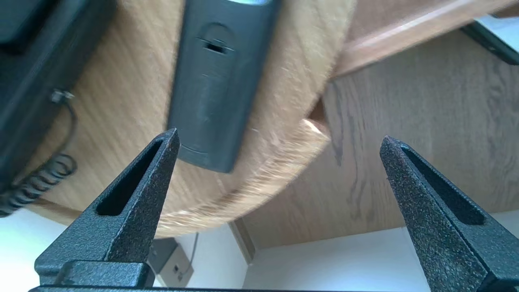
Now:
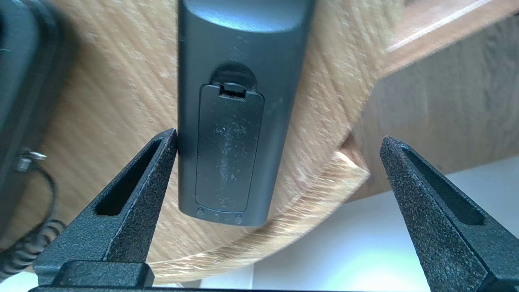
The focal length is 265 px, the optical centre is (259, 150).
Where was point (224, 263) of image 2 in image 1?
[202, 221]
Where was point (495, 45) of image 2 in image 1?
[496, 93]
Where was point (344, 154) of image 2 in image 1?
[311, 122]
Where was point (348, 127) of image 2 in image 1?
[315, 97]
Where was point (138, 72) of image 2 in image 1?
[156, 36]
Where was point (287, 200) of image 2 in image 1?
[261, 162]
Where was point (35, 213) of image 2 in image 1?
[52, 151]
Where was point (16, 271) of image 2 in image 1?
[30, 199]
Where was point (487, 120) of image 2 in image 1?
[489, 166]
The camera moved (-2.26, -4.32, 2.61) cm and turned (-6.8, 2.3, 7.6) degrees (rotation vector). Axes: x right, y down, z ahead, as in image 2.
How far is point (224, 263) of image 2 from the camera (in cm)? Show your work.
Same point in image 1: (202, 221)
Lens distortion: small
Corrected for the turn = (202, 221) rotated by (6.8, -2.3, -7.6) degrees = (200, 196)
Disparity in y = 196 − 263 = -67 px
Pixels from centre = 196 − 150 = 46 px
Depth = (focal length × move down − pixels from centre × move ahead) / disparity = (265 × (-4.32) − 46 × 2.61) / (-67) = (-1144.8 − 120.06) / (-67) = -1264.86 / (-67) = 18.9 cm
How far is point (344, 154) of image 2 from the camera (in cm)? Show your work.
Same point in image 1: (311, 122)
Lens distortion: small
Corrected for the turn = (311, 122) rotated by (6.8, -2.3, -7.6) degrees = (295, 84)
Disparity in y = 84 − 154 = -70 px
Pixels from centre = 84 − 150 = -66 px
Depth = (focal length × move down − pixels from centre × move ahead) / disparity = (265 × (-4.32) − (-66) × 2.61) / (-70) = (-1144.8 − (-172.26)) / (-70) = -972.54 / (-70) = 13.9 cm
